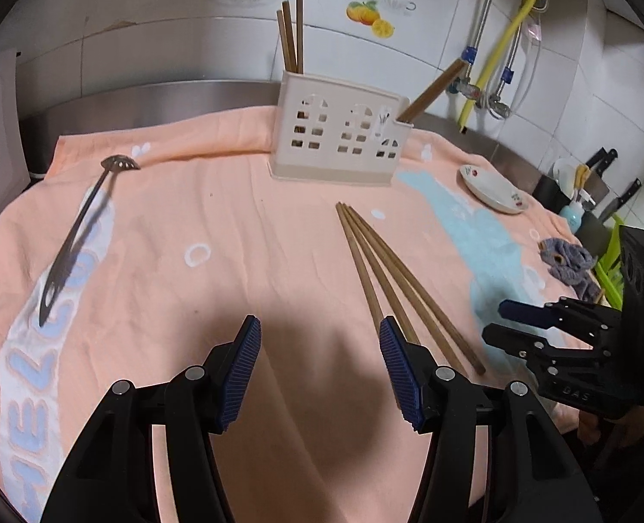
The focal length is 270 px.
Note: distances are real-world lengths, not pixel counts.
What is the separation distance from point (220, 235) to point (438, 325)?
216 mm

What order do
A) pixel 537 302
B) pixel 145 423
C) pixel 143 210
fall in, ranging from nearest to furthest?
pixel 145 423 → pixel 143 210 → pixel 537 302

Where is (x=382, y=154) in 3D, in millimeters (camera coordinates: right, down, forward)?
(88, -154, 354)

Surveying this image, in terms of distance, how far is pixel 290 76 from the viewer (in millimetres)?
245

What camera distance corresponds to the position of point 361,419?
0.147 metres

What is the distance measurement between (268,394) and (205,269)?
11.3 centimetres

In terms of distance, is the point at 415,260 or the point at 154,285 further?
the point at 415,260

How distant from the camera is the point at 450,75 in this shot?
0.790ft

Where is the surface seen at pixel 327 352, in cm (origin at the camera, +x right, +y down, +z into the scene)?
(0.4, 6.4, 17.7)

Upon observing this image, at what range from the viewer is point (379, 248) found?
272mm

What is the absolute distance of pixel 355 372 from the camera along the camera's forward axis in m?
0.171

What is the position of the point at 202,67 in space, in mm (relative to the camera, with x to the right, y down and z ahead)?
(-182, -293, 292)

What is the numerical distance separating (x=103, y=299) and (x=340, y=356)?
18.6 centimetres

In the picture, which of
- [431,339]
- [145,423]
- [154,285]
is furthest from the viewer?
[431,339]

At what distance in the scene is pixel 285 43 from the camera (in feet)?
0.690

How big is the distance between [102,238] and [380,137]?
0.361 metres

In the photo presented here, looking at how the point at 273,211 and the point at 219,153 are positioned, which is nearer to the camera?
the point at 273,211

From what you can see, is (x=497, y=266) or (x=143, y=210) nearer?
(x=143, y=210)

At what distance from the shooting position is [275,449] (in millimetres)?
121

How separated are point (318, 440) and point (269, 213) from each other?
221 mm

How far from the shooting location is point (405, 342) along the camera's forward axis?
0.097 meters

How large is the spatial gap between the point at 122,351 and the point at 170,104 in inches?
13.59

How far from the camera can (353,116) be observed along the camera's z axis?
0.966 ft
